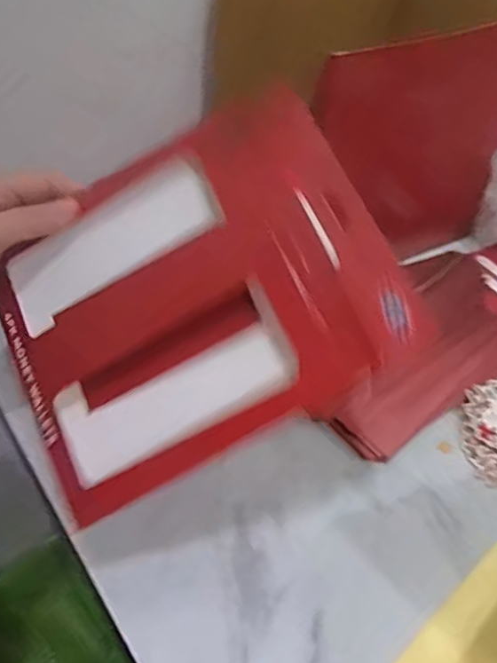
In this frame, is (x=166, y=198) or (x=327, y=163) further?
(x=166, y=198)

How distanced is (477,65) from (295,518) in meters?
0.437

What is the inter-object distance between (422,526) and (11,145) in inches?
20.42

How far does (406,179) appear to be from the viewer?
2.007 feet

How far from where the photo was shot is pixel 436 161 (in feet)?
1.967

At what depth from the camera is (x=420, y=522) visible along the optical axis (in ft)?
1.401

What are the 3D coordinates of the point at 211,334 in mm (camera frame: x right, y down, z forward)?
(-22, 1, 346)

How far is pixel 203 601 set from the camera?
1.270ft

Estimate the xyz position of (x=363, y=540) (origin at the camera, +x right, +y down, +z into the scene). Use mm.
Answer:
(82, 150, 416)

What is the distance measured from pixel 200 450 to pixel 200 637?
13.7 centimetres

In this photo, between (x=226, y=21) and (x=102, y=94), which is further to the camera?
(x=102, y=94)

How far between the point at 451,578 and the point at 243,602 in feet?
0.470

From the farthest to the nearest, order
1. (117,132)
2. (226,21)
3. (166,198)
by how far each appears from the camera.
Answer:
(117,132) > (226,21) > (166,198)

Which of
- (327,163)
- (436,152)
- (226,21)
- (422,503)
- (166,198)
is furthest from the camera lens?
(436,152)

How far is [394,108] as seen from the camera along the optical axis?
21.69 inches

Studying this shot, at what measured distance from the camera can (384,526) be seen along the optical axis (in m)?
0.422

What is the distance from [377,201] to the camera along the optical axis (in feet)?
2.044

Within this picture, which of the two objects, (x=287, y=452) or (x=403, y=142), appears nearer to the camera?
(x=287, y=452)

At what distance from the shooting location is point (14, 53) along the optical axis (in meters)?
0.455

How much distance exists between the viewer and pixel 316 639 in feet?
1.221

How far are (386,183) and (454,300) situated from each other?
0.585 ft

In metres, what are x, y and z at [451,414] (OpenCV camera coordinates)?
(0.170, 0.069, 0.485)

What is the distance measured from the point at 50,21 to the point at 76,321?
0.267m
